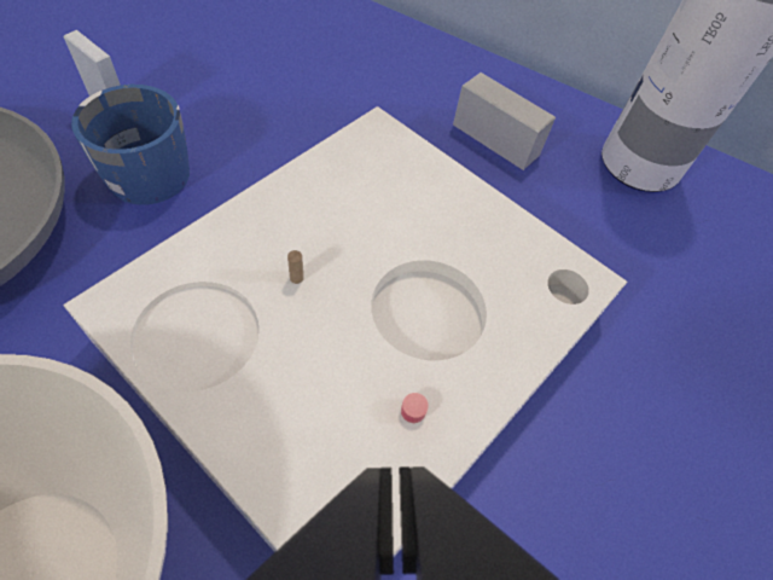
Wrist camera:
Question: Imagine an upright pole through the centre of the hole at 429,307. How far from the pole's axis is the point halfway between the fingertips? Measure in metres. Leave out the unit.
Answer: 0.11

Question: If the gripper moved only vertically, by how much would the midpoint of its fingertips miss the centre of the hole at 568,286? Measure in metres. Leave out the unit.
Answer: 0.15

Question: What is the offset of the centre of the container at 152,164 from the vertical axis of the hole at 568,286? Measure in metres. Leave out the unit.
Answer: 0.25

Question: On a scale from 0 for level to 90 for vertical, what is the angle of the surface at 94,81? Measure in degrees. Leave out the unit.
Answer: 90

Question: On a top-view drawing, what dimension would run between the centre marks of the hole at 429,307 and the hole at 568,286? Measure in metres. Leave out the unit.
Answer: 0.07

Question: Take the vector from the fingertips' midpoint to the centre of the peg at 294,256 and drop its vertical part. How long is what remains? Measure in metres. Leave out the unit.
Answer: 0.12

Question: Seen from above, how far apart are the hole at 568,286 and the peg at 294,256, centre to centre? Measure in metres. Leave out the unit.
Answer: 0.13

